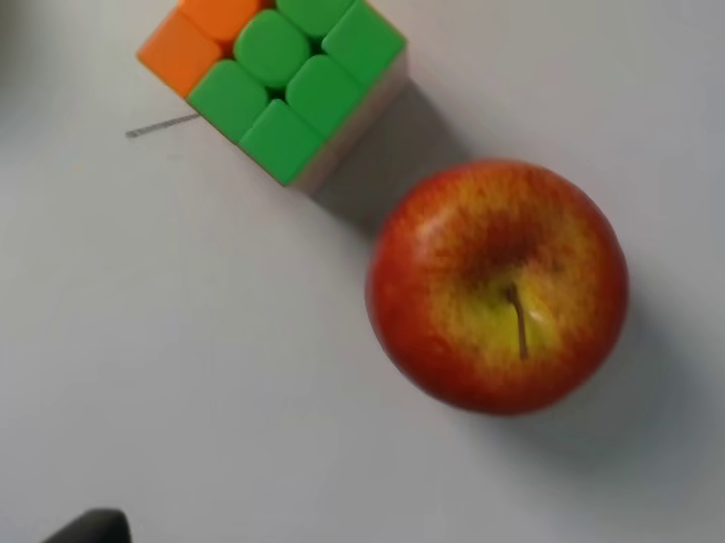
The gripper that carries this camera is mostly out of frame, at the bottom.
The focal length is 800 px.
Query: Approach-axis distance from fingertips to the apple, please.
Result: 11.0 cm
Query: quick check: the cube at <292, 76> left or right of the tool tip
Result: left
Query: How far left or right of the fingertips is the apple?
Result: right 1.7 cm
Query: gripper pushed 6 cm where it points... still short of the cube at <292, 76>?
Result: yep
